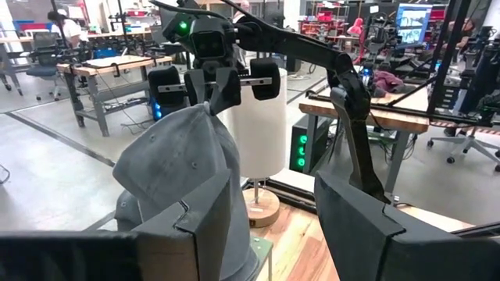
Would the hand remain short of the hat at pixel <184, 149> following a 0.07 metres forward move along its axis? yes
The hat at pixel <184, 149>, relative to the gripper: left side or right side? left
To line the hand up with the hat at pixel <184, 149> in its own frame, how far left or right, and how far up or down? 0.086 metres to the left and 0.049 metres down
